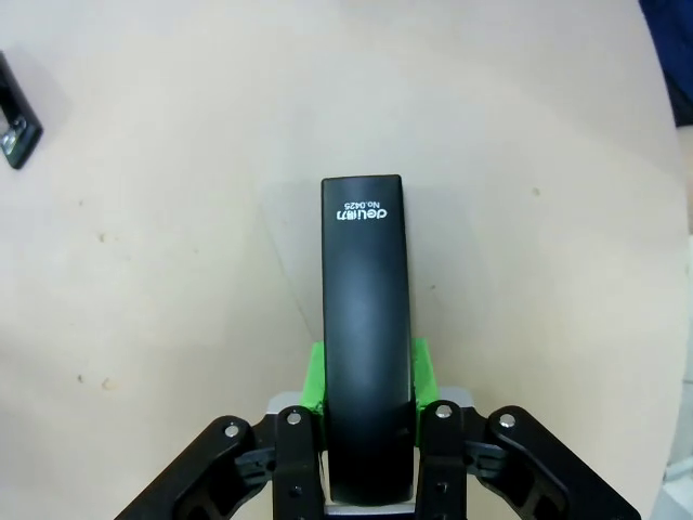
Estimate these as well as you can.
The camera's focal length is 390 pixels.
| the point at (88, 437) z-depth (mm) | 181 |
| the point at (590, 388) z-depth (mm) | 155 |
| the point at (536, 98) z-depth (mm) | 153 |
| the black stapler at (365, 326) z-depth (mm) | 119 |
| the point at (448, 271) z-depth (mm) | 159 |
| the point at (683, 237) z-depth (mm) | 147 |
